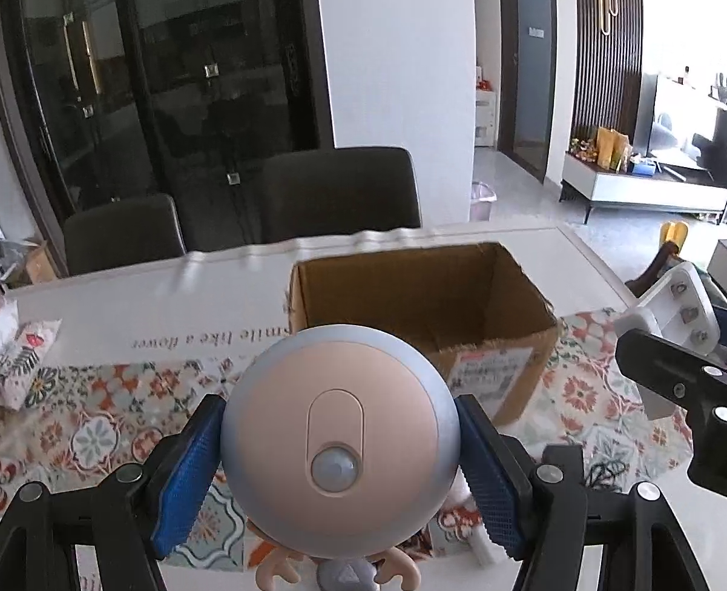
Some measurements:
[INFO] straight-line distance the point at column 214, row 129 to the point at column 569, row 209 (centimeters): 241.3
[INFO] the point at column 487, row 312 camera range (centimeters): 44.8
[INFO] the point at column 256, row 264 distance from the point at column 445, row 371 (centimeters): 48.1
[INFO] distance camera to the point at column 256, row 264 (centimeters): 67.9
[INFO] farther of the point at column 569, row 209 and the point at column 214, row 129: point at column 569, row 209
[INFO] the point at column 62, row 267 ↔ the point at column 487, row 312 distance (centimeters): 212.8
